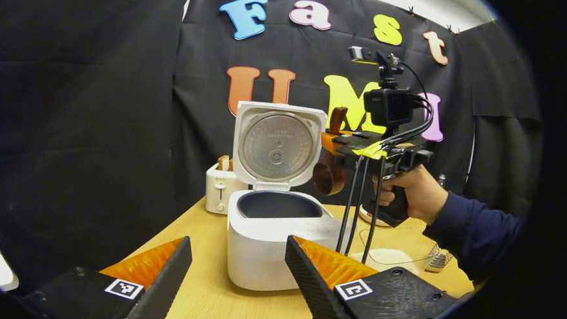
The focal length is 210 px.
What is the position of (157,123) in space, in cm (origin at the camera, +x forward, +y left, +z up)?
(71.5, 51.7, 17.1)

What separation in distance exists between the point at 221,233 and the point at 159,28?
3.081 ft

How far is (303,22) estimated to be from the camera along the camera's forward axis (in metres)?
0.791

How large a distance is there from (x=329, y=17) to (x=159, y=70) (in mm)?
876

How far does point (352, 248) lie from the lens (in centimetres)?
49.2

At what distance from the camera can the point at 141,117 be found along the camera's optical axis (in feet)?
2.079

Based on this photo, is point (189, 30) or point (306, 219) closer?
point (306, 219)

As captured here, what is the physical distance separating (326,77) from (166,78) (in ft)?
2.336

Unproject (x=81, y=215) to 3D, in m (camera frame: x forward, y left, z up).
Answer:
(0.423, 0.687, -0.245)

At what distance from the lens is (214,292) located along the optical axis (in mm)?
287

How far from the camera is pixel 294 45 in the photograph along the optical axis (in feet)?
2.684

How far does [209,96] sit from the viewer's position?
822mm

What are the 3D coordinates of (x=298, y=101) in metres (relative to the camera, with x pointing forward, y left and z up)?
(0.867, -0.073, 0.288)

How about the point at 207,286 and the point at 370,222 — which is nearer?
the point at 207,286

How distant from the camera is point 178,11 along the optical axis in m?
0.631

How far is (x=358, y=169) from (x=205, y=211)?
0.554 metres

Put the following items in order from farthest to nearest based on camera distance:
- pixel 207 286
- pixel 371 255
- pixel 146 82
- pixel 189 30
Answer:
pixel 189 30 → pixel 146 82 → pixel 371 255 → pixel 207 286

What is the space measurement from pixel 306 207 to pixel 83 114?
75.5 cm

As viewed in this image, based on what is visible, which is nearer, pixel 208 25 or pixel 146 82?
pixel 146 82

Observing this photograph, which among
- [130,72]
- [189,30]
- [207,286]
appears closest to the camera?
[207,286]

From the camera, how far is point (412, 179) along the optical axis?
0.778 feet

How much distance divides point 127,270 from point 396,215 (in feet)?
1.041

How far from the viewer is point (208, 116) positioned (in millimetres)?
833
